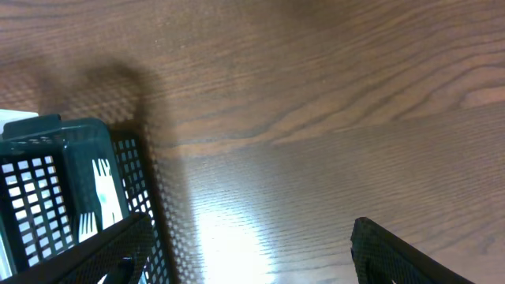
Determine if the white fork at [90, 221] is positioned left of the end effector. yes
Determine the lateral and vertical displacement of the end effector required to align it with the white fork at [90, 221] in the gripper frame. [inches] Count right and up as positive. -7.9, -6.0
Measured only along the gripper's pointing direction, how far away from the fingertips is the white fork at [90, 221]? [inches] 6.9
